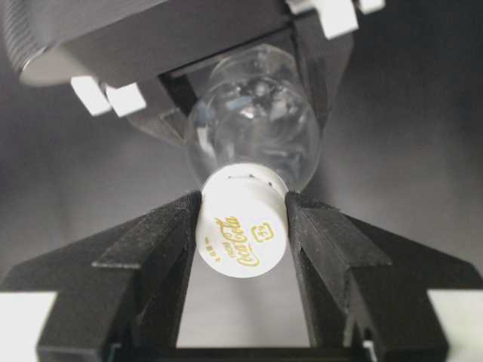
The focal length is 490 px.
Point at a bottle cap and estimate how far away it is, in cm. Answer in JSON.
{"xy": [242, 228], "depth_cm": 16.8}
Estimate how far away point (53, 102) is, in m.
0.364
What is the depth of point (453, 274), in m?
0.089
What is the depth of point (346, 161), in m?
0.360
